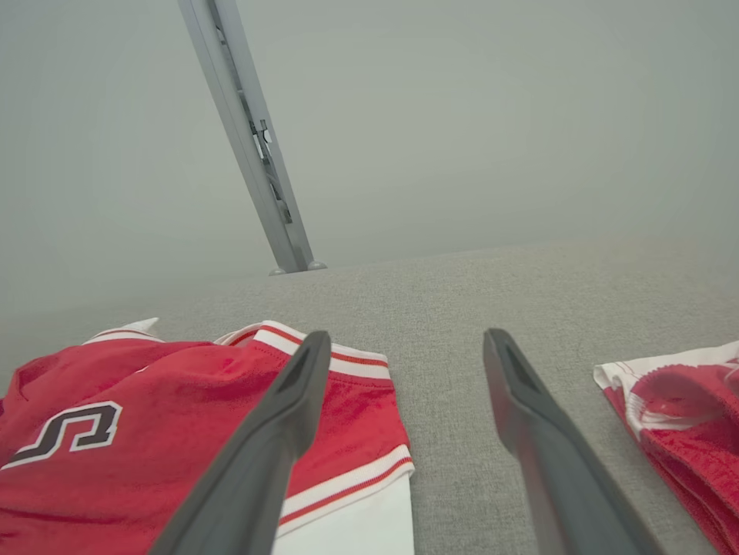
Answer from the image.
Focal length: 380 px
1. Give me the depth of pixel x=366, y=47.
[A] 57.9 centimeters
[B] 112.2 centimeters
A
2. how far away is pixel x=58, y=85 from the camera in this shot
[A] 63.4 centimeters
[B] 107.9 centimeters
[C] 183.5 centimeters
A
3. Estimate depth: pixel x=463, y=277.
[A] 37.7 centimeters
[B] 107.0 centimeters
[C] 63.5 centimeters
A
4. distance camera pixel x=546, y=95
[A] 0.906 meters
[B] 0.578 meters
B
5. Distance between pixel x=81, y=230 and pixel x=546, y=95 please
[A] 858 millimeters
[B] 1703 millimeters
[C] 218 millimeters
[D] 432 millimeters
A
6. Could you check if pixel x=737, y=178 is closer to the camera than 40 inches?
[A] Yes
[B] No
A
